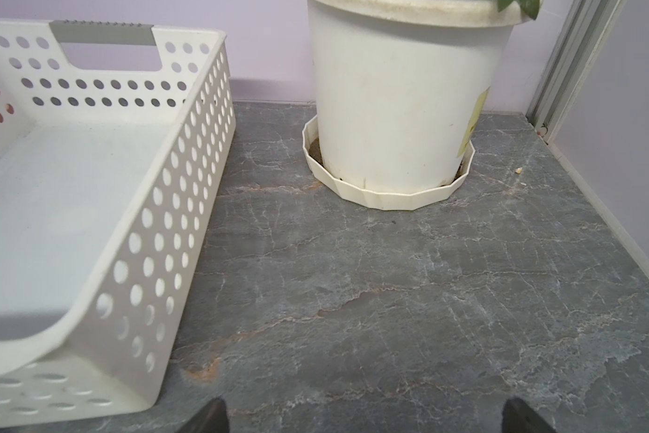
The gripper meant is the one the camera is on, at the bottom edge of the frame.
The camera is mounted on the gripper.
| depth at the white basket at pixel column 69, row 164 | 26.8 cm |
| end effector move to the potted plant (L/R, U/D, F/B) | 2.2 cm to the right / 10.6 cm up / 12.7 cm forward |
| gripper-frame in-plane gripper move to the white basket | 25.3 cm to the left / 2.2 cm up |
